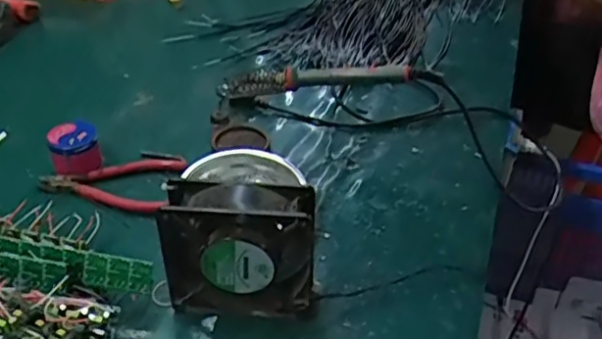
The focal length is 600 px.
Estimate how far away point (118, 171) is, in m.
0.64
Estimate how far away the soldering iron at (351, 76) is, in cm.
66.5
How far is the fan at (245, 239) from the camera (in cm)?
49.6
